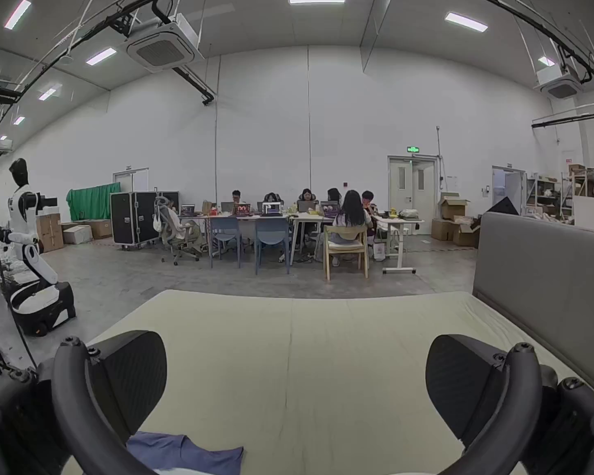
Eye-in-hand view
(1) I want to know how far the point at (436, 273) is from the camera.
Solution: 2.98 meters
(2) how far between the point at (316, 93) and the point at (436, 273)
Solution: 5.28 meters
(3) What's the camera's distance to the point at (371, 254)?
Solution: 4.04 meters
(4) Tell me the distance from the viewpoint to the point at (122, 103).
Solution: 5.78 meters
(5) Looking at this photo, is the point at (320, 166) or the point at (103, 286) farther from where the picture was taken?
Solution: the point at (320, 166)
